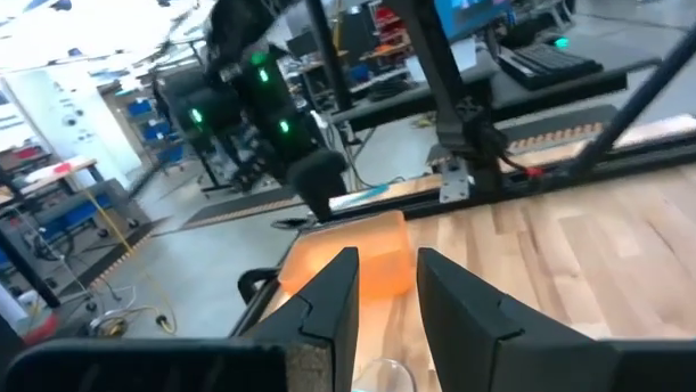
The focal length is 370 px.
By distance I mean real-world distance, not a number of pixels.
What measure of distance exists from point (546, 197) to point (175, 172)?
5.837m

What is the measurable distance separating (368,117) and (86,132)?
5.087m

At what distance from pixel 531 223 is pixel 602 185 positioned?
0.135 meters

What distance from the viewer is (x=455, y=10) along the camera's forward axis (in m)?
0.888

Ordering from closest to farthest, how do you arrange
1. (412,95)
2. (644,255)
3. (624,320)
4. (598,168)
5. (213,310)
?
(624,320), (644,255), (598,168), (412,95), (213,310)

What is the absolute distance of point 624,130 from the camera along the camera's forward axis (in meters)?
0.528

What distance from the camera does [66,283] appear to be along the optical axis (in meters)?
3.200

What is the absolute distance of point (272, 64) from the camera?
0.411 m

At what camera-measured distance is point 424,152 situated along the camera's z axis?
3.361 meters

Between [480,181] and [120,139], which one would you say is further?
[120,139]

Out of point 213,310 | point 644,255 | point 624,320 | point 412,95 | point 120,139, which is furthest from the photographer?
point 120,139

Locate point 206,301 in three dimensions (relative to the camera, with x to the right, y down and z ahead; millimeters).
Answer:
(-940, 703, 2464)

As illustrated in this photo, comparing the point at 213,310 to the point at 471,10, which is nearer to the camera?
the point at 471,10

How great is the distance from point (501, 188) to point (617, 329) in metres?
0.309

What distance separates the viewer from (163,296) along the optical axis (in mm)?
2756

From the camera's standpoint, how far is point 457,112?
1.865 ft

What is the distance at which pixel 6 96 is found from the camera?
413.4 cm

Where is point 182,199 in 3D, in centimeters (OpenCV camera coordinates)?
(-219.7, 5.4, 494.1)

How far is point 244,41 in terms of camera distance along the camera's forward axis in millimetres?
378

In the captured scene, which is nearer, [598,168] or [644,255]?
[644,255]

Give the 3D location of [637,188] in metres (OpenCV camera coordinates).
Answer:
(0.416, -0.011, 0.517)

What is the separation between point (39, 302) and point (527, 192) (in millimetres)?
3740

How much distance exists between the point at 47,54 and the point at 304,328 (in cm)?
589.1
